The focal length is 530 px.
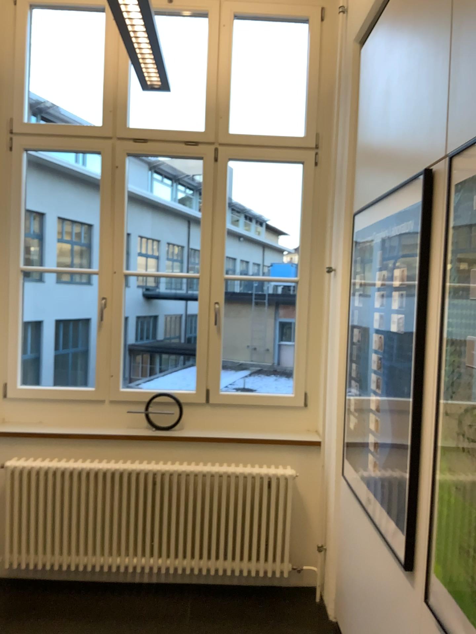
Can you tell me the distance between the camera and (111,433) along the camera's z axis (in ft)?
10.4

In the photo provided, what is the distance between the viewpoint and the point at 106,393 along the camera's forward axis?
3.29 meters

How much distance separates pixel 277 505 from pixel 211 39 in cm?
277

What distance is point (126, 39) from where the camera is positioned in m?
2.13

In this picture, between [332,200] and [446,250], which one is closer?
[446,250]

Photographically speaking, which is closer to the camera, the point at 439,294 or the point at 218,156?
the point at 439,294

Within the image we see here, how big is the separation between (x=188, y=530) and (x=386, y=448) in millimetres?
1558

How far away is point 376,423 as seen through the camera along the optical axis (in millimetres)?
2068

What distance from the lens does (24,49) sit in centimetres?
320

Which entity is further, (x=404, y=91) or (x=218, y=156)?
(x=218, y=156)

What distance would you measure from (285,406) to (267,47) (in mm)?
2624

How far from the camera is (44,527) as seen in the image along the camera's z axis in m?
2.96

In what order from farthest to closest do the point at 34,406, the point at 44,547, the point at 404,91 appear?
1. the point at 34,406
2. the point at 44,547
3. the point at 404,91

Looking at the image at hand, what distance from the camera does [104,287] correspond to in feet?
10.7

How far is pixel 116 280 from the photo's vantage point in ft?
10.8

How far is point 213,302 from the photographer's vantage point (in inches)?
127

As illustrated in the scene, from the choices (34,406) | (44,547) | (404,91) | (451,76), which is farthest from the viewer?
(34,406)

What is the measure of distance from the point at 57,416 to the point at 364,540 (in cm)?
194

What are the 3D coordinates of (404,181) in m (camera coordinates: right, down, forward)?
(0.59, -0.46, 1.89)

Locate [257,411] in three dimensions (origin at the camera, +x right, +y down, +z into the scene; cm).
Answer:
(13, 63, 332)

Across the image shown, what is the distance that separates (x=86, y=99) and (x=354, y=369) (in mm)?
3383

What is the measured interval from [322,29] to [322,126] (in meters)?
0.58

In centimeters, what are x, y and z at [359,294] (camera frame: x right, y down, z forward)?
(55, -7, 238)
